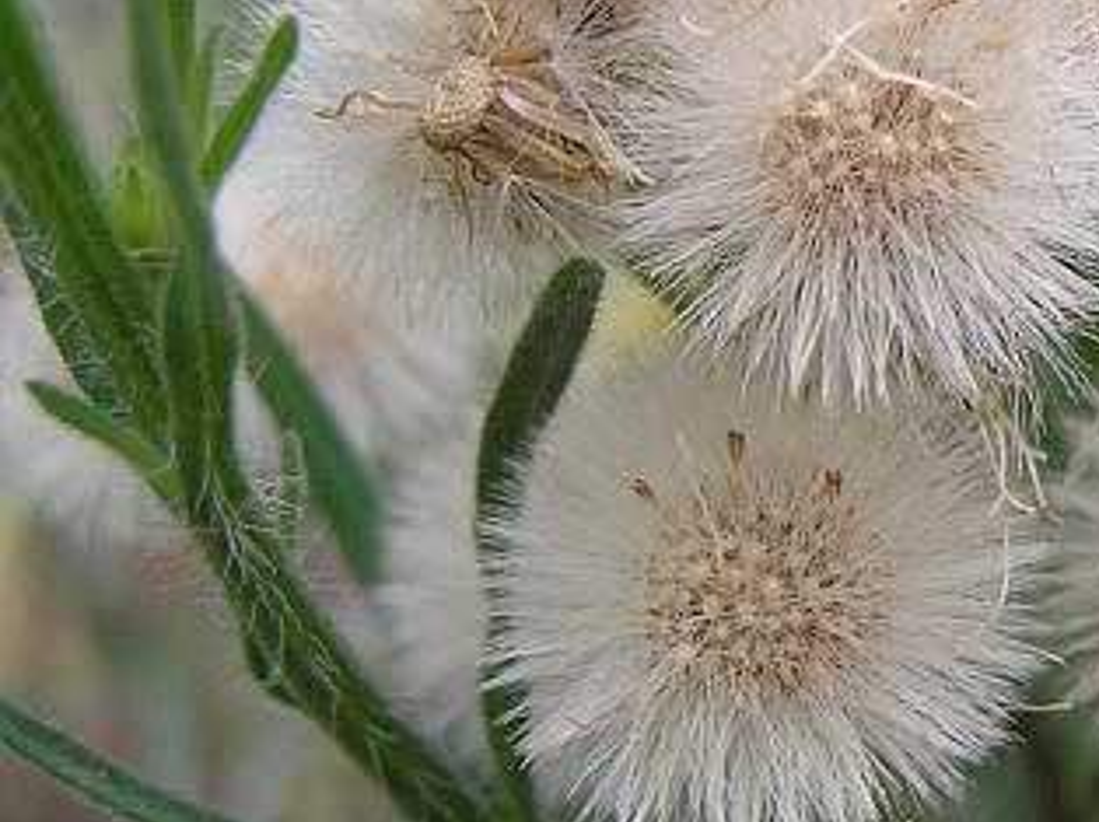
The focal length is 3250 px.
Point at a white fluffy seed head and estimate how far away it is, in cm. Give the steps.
Pixel: (754, 613)
Edge pixels: (509, 564), (1034, 662)
Span in the image = sqrt((1034 - 509)^2 + (662 - 564)^2) = 534 px
Real span ≈ 1.5 cm
Depth = focal length * real span / span in the image = 3250 * 1.5 / 534 = 9.1 cm
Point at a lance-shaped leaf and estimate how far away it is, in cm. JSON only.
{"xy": [505, 463], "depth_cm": 9.2}
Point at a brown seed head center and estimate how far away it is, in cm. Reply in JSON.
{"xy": [754, 585], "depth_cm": 8.8}
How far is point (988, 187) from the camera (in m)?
0.087
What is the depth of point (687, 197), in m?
0.086
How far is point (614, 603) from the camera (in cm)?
8.9
